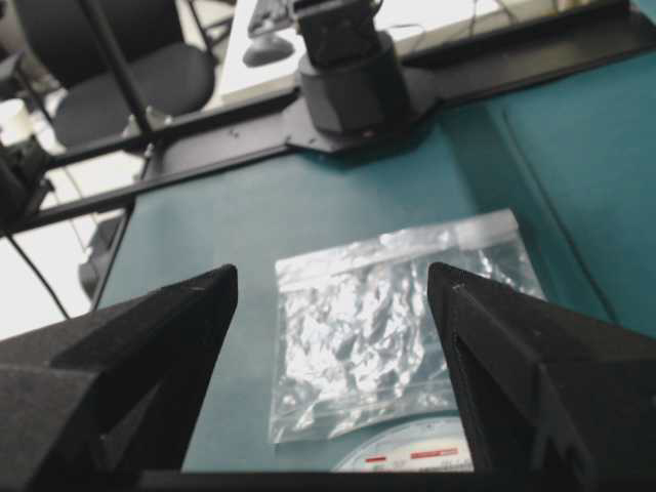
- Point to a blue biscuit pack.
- I can't tell, because I don't see any blue biscuit pack.
- what is distance of the bag at <395, 323> to the camera
- 20.7 in
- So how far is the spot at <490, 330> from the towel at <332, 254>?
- I don't see any towel in this image.
